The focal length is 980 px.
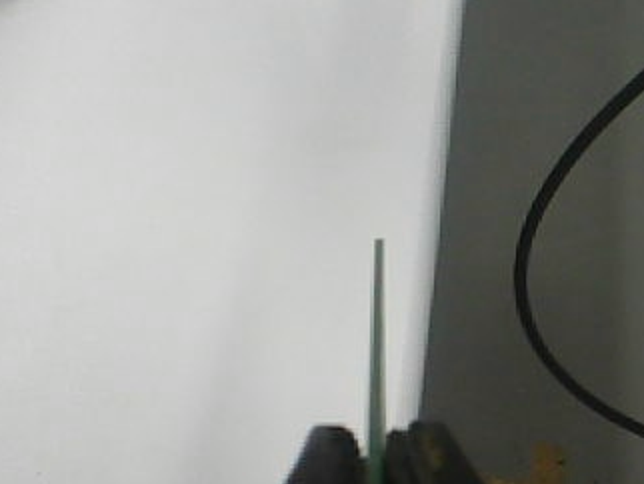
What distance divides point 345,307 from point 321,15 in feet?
0.47

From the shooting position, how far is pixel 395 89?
0.39 meters

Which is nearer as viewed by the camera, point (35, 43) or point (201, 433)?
point (201, 433)

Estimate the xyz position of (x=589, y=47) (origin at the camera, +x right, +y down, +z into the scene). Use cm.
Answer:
(41.4, -30.2, 151.4)

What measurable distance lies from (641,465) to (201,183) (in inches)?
36.00

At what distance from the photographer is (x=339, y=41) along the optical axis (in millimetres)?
403

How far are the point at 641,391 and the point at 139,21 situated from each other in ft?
3.15

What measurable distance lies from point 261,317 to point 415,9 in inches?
6.54

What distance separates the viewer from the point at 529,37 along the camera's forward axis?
1.51 metres

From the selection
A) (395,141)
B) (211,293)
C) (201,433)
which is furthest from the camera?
(395,141)

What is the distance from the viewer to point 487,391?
116.2cm

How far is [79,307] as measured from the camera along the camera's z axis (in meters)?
0.32

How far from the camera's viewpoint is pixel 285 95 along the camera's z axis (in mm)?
384

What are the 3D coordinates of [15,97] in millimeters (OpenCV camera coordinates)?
(-112, -53, 369)

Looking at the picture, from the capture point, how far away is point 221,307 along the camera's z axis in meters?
0.33

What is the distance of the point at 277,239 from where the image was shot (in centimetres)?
34.4

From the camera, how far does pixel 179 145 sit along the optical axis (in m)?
0.36

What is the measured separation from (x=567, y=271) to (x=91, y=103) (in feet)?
3.31

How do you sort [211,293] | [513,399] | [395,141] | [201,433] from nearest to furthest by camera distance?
[201,433] < [211,293] < [395,141] < [513,399]

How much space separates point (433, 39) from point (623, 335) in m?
0.92

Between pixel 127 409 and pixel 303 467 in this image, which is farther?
pixel 127 409

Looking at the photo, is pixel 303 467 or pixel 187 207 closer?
pixel 303 467

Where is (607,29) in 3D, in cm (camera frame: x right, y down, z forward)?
(44.9, -33.5, 153.9)
